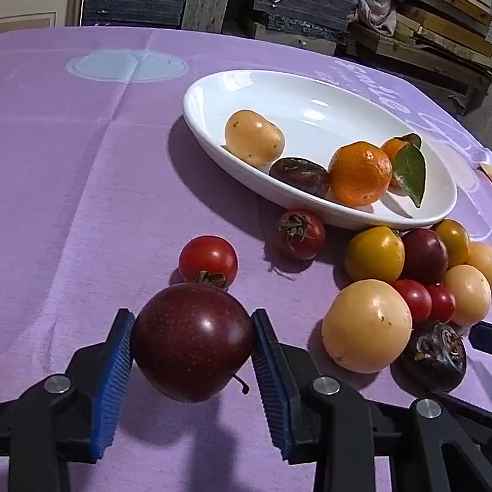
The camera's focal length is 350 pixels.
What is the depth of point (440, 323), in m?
0.158
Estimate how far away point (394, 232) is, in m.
0.187
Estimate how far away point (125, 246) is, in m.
0.202
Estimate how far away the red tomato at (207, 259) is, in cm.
17.2
